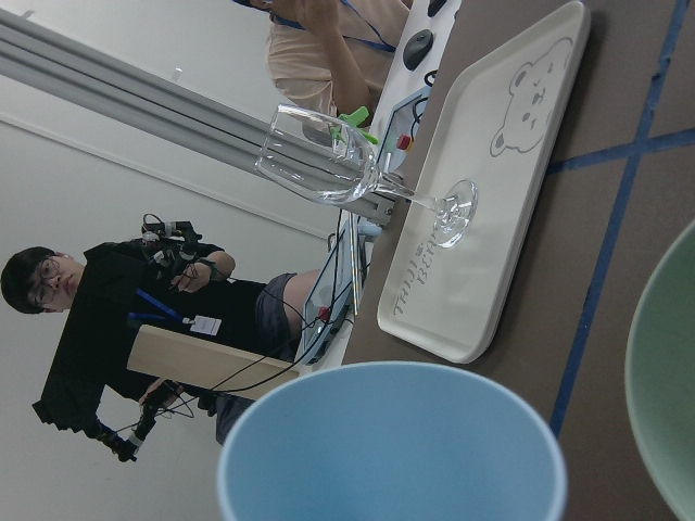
- the surface at 678,229 camera depth: 25.9 centimetres
- the surface at 362,85 depth from viewpoint: 142.9 centimetres
- camera range to the surface at 484,323: 36.8 centimetres
